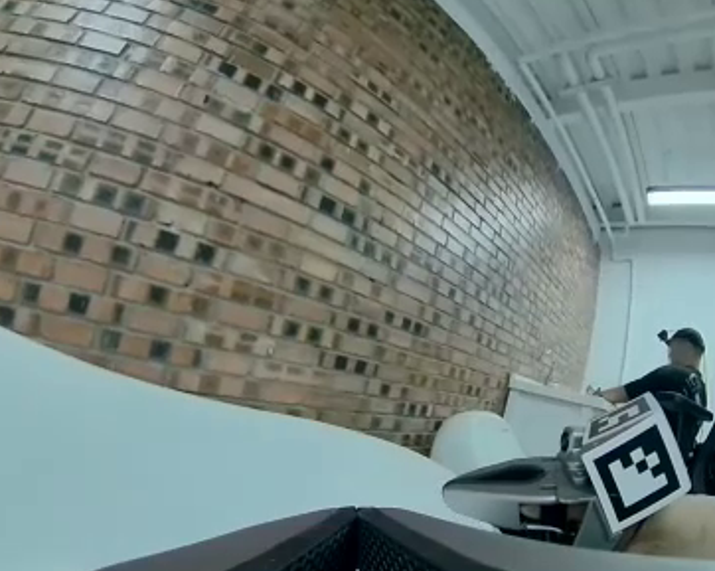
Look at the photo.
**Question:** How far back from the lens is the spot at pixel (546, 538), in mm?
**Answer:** 157 millimetres

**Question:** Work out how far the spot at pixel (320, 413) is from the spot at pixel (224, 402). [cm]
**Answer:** 29.1 centimetres

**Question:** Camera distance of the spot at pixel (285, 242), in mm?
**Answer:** 771 millimetres

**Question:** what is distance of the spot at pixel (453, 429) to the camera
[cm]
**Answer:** 95.3 centimetres

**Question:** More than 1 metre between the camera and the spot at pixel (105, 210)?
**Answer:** no

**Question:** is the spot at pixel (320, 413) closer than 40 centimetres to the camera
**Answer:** no

